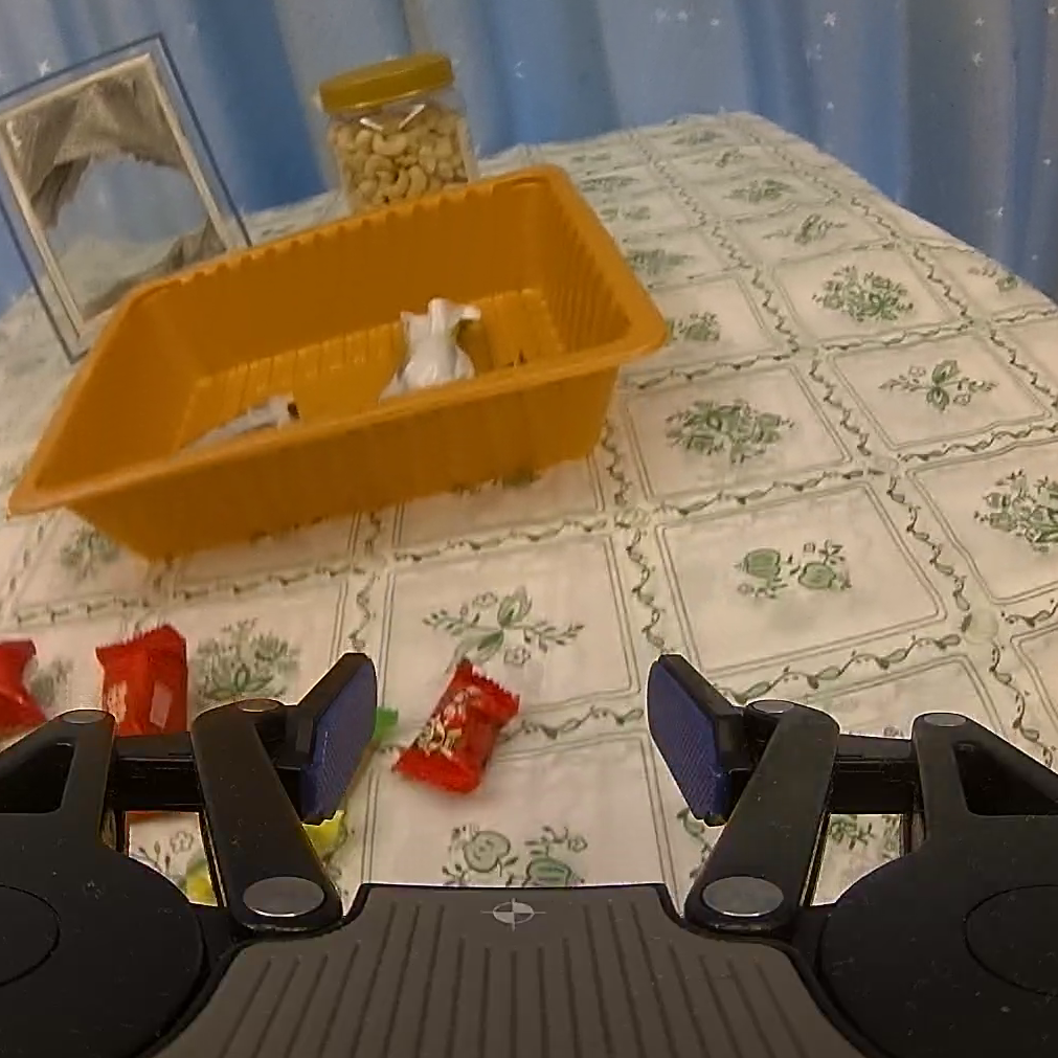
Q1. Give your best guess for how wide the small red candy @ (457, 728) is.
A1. 2.0 cm.

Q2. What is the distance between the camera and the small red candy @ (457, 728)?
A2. 21.3 cm.

